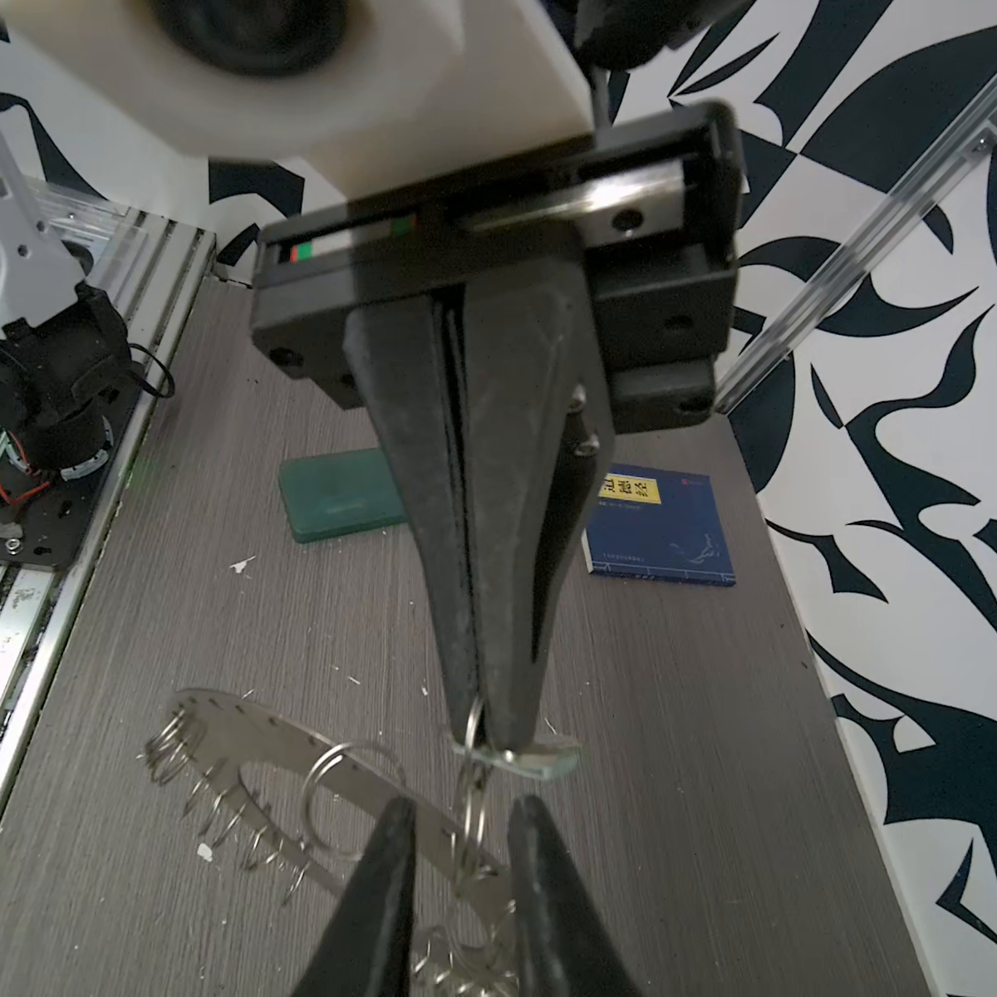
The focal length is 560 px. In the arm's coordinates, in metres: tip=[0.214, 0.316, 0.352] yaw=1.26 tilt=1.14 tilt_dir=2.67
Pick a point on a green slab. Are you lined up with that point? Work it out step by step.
Green slab: at (341, 496)
Where the gripper would land, going straight down: (282, 919)
Offset right in the image ≈ -0.007 m, ignoring height (the point only appears right of the landing spot because of the viewpoint)
Offset up in the image ≈ 0.290 m
Image right, in the arm's axes = (cos(yaw), sin(yaw)) = (cos(1.26), sin(1.26)) = (0.306, 0.952)
Image up, in the arm's axes = (-sin(yaw), cos(yaw)) = (-0.952, 0.306)
Move = offset right × image right + offset up × image up = -0.007 × (0.306, 0.952) + 0.290 × (-0.952, 0.306) = (-0.278, 0.082) m
New position = tip + move = (0.214, 0.316) + (-0.278, 0.082) = (-0.064, 0.398) m
Distance to move = √((-0.278)² + 0.082²) = 0.290 m
Lined up (within 0.02 m)? 0.290 ≥ 0.02, so no
